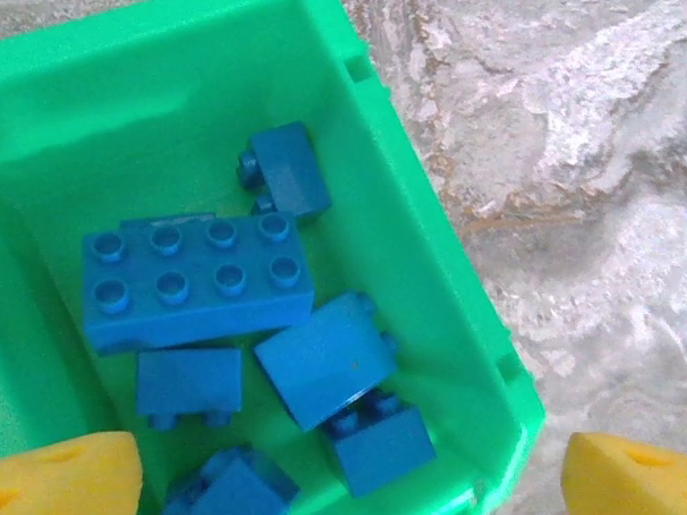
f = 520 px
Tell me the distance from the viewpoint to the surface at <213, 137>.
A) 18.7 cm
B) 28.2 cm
A
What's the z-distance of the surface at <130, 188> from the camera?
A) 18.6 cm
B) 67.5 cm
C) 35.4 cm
A
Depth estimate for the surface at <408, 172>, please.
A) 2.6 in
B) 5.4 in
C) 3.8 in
B
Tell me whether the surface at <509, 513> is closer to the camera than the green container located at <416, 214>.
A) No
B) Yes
A
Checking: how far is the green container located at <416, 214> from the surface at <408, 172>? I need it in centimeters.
1.1 cm
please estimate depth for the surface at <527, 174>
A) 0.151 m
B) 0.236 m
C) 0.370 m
B
